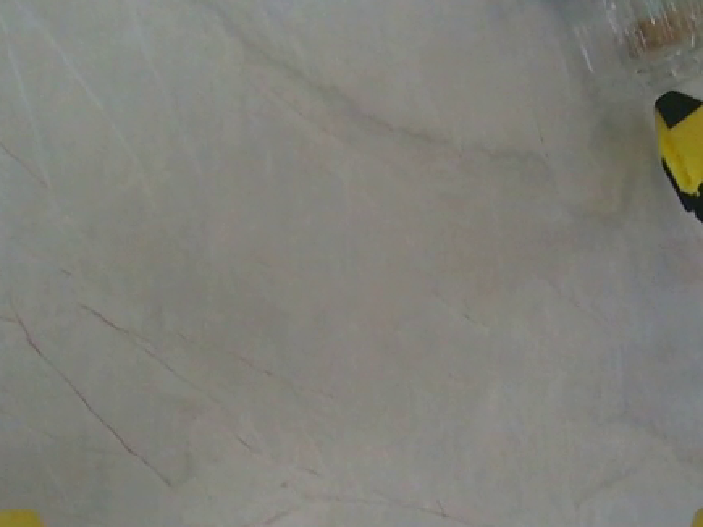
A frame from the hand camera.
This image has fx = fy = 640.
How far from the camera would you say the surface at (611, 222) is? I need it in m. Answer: 0.360 m
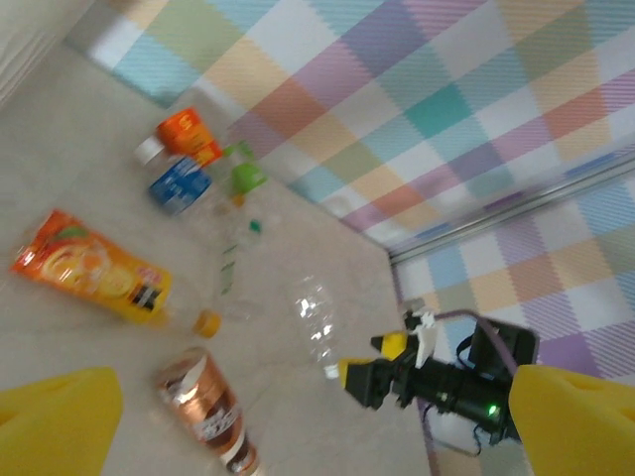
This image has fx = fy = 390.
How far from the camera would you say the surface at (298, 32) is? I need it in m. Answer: 0.500 m
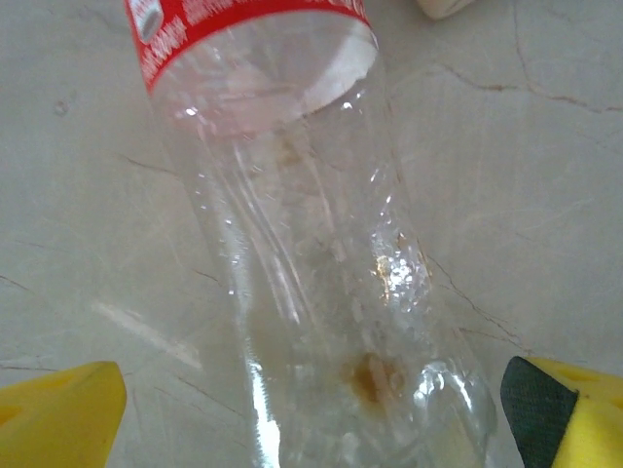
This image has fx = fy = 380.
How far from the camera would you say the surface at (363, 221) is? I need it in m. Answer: 0.128 m
